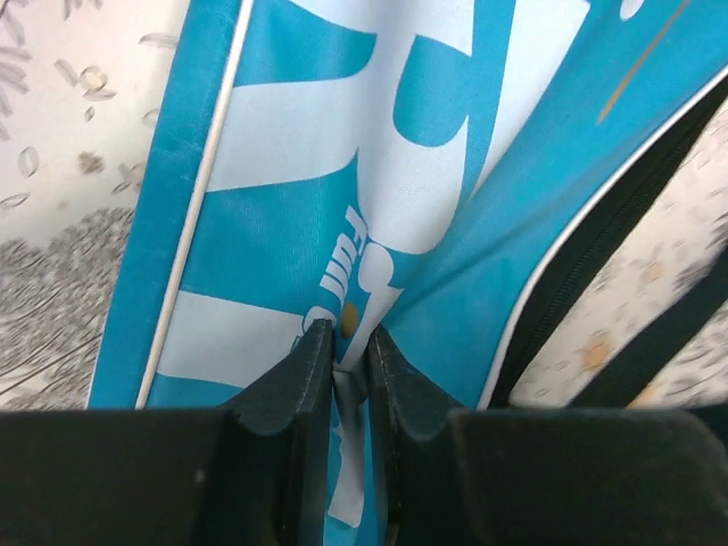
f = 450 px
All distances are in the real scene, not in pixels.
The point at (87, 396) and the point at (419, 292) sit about 12cm from each other.
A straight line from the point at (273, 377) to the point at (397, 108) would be 8cm long.
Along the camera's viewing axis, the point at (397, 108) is 13cm out.
